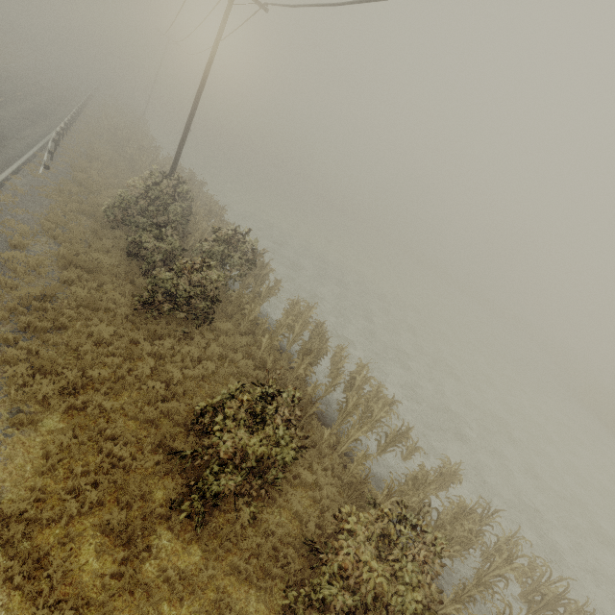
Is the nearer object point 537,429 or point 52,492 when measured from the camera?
point 52,492

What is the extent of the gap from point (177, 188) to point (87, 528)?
15205 millimetres

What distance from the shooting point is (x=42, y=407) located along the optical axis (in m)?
7.21

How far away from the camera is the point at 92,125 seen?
3155cm

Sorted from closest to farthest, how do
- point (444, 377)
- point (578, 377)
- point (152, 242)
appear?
point (152, 242), point (444, 377), point (578, 377)

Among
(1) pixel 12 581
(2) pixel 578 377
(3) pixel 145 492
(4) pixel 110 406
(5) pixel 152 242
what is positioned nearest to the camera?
(1) pixel 12 581

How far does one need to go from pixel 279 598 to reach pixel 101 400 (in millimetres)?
6022

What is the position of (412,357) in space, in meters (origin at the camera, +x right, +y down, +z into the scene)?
(7.33, 3.51, 21.42)

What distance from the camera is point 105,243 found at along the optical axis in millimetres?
13516

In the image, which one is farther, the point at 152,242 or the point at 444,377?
the point at 444,377

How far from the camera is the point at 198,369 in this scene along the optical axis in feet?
34.0

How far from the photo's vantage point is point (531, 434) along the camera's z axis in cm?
2033

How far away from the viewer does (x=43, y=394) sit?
23.2ft

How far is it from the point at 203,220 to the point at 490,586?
67.6 ft

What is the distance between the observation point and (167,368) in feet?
30.6

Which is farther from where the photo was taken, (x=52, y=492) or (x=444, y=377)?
(x=444, y=377)

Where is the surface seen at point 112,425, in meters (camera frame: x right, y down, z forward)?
(-4.75, 2.87, 7.51)

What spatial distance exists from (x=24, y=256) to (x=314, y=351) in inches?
417
